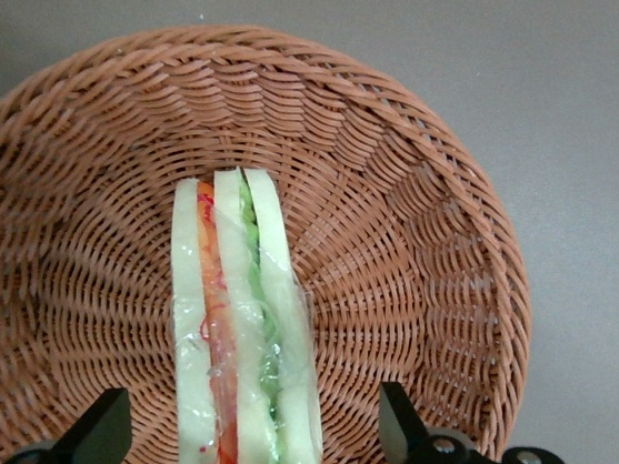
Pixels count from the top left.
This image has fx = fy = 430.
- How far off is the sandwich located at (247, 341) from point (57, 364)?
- Best guess: 15.2 cm.
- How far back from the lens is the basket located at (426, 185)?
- Roughly 20.4 cm.
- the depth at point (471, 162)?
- Depth: 19.1 cm.
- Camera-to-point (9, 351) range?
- Maybe 23.0 cm.
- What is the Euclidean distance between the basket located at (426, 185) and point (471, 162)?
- They're about 2.3 cm apart.
